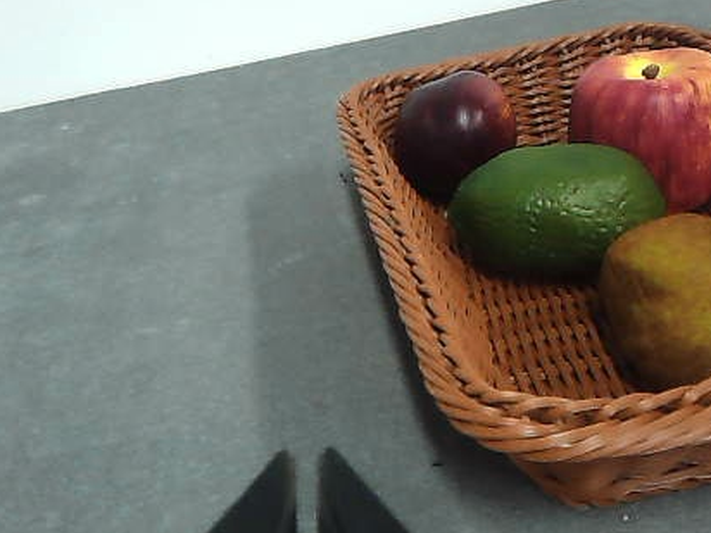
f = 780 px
Operator: depth of the spot at (629, 388)
Report lengths in mm. Reply in plain English.
Robot: The spot at (629, 388) sits about 281 mm away.
Operator: How far is it from the spot at (349, 221) over to the spot at (147, 438) (mm)? Reply in plain English.
Robot: Looks like 178 mm.
Operator: So how far is the spot at (280, 245) from the spot at (629, 388) (mm)? Reply in plain English.
Robot: It comes to 203 mm.
Operator: What is the depth value of the spot at (280, 245) (mm)? Reply in plain English.
Robot: Around 422 mm.
Operator: Quick one: depth of the spot at (159, 30) (mm)? Reply in plain English.
Robot: 680 mm.
Operator: What's the depth to the spot at (147, 438) (mm)? Reply in plain English.
Robot: 308 mm, roughly.
Operator: which is deeper the spot at (228, 309) or the spot at (349, 221)
Reply in plain English.
Robot: The spot at (349, 221) sits farther back.
Operator: The spot at (97, 416) is less than 760 mm from camera, true?
Robot: Yep.
